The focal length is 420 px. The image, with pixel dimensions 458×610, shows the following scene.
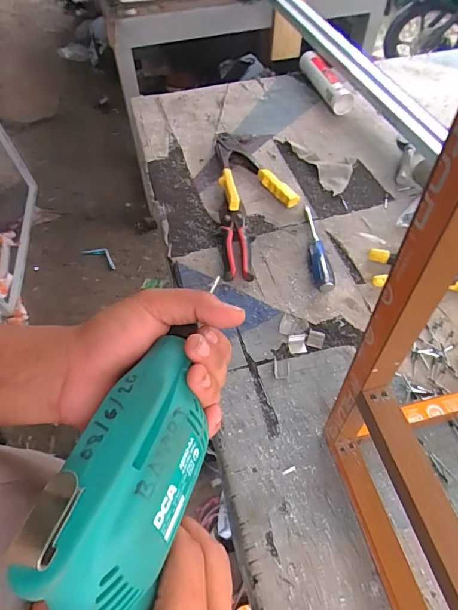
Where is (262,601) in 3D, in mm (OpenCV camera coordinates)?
(33, 296, 417)

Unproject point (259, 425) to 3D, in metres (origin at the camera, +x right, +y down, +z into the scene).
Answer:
(0.038, 0.151, 0.523)

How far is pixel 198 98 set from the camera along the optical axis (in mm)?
1008

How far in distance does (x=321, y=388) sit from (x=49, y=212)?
170.6 centimetres

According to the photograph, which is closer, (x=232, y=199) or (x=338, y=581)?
(x=338, y=581)

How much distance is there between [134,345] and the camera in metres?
0.258

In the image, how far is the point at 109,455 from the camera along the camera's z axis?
200 mm

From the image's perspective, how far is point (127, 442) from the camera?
0.205 metres

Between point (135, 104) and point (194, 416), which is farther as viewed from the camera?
point (135, 104)

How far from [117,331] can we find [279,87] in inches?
38.45

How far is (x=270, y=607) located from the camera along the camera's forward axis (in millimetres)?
413

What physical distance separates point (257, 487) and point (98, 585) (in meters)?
0.328

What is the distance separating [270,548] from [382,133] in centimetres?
83.1

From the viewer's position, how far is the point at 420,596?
1.368 ft

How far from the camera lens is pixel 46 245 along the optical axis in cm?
181.0

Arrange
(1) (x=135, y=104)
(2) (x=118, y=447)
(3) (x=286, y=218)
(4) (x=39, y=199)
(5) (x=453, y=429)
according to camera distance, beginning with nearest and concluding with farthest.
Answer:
1. (2) (x=118, y=447)
2. (5) (x=453, y=429)
3. (3) (x=286, y=218)
4. (1) (x=135, y=104)
5. (4) (x=39, y=199)

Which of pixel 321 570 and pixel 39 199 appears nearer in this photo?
pixel 321 570

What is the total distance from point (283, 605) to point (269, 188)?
25.24 inches

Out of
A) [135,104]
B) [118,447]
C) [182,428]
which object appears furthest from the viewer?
[135,104]

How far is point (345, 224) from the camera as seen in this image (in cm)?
74.5

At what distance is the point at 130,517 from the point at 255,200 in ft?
2.227

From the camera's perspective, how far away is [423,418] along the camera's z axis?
49.7cm

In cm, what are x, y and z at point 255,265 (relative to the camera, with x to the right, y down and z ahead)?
(4.3, -6.3, 67.7)
